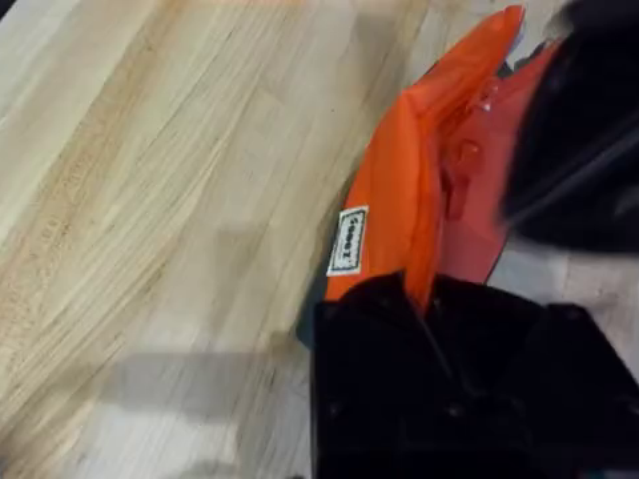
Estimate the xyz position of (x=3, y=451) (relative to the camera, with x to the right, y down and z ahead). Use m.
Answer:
(-0.158, 0.106, 0.236)

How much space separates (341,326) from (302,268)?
5.95 inches

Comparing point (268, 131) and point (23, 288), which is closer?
point (23, 288)

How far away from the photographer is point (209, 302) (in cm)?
27.4

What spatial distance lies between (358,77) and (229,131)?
0.099 metres

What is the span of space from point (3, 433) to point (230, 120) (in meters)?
0.218

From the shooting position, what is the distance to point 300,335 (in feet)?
0.897

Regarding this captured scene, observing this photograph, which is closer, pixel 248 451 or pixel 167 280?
pixel 248 451

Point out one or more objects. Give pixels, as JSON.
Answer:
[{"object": "orange fabric", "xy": [414, 200]}]

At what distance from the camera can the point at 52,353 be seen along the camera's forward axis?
255mm

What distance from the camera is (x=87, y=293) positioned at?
0.879 ft

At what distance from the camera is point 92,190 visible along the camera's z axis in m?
0.289

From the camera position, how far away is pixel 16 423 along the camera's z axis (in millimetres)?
241

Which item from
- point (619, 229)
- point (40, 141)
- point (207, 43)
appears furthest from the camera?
point (207, 43)

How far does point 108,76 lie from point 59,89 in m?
0.032

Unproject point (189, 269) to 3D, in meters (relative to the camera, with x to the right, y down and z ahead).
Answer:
(-0.076, 0.017, 0.279)

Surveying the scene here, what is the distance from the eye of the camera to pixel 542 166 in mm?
145

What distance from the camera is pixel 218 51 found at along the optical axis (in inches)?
13.16
